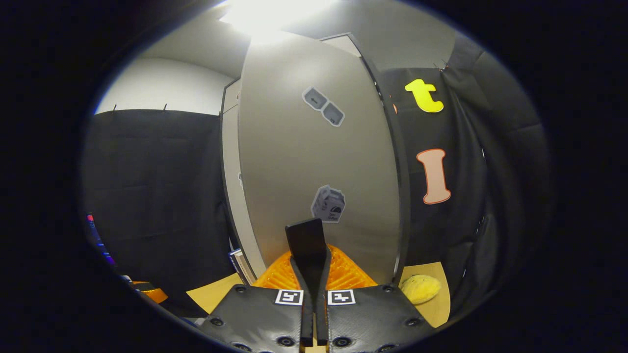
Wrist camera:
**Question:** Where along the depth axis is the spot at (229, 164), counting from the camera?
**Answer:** 468 mm

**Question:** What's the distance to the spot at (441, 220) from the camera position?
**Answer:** 644 mm

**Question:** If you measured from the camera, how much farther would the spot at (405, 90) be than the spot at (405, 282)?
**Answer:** 197 mm

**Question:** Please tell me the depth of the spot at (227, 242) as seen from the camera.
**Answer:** 1118 mm

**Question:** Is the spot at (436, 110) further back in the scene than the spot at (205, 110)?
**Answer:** no

